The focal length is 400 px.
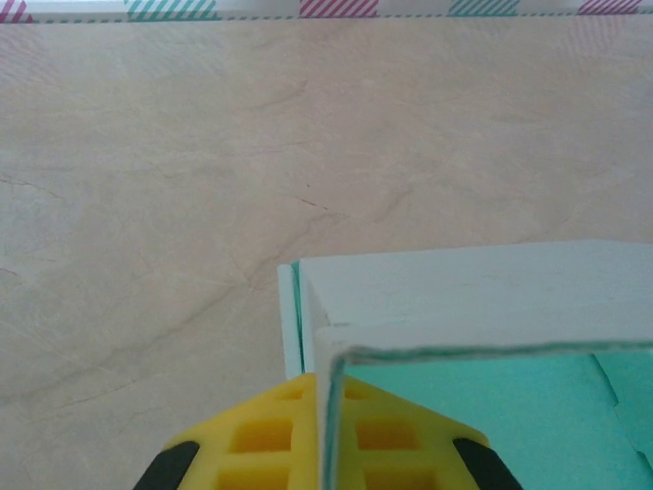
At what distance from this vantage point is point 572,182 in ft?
0.920

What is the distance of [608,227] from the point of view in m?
0.256

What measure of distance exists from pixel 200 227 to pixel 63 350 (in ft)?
0.301

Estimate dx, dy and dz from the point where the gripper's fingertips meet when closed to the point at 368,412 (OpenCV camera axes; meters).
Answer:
(0.008, -0.005, -0.021)

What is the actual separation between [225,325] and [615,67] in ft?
1.460

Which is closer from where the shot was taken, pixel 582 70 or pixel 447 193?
pixel 447 193

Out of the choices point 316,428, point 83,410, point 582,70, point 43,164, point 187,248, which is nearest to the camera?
point 316,428

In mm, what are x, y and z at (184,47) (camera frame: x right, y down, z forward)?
(-123, -179, 357)

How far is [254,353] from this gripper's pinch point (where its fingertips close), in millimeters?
102

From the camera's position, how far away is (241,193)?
25.2 cm

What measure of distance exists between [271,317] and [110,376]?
0.251 feet

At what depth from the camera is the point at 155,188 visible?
0.818 ft

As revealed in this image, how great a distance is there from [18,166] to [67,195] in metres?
0.046

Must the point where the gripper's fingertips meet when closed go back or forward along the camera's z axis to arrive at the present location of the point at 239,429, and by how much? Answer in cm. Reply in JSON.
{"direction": "back", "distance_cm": 2.5}

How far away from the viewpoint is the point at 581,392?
186mm

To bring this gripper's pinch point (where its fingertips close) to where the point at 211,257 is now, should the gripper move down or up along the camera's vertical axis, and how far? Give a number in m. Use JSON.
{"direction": "up", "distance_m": 0.029}

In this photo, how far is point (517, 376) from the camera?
0.625ft

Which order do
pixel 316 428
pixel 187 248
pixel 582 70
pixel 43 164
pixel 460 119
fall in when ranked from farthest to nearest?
pixel 582 70 → pixel 460 119 → pixel 43 164 → pixel 187 248 → pixel 316 428

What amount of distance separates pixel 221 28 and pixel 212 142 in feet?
0.571

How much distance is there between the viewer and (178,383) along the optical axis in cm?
17.8

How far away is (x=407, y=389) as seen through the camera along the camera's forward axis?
18.4 centimetres

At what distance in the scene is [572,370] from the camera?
0.629 feet

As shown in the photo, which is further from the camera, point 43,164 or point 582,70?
point 582,70

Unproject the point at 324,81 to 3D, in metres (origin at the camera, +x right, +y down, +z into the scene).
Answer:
(0.004, -0.140, 0.338)

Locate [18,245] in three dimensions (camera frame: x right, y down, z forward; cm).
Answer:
(-16.5, 0.0, 21.6)

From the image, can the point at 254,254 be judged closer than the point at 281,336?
No

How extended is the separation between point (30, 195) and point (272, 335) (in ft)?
0.571
